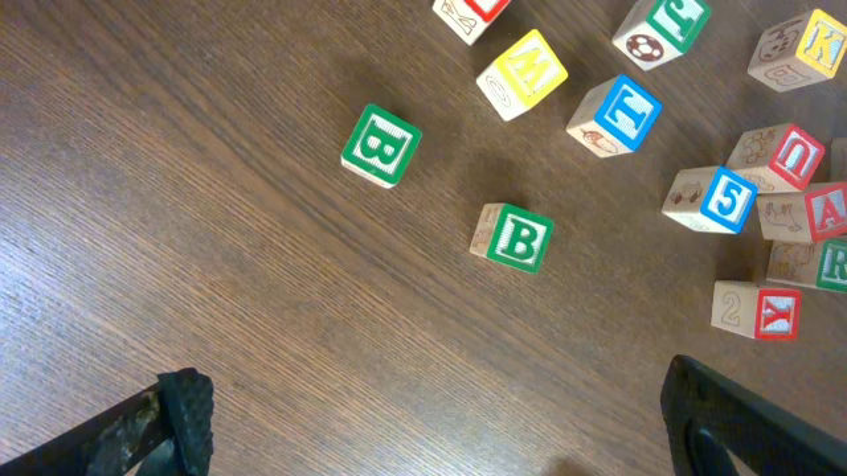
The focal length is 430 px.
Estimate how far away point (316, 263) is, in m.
0.234
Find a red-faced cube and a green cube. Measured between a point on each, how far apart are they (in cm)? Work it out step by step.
Red-faced cube: pixel (777, 154), depth ≈ 24.4 cm
Green cube: pixel (384, 140), depth ≈ 20.6 cm
Difference across the image ≈ 22.2 cm
Depth difference = 24.4 - 20.6 = 3.8 cm
Total distance = √(difference across the image² + depth difference²) = √(22.2² + 3.8²) = 22.5 cm
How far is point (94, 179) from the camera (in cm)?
21.3
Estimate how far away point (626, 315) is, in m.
0.268
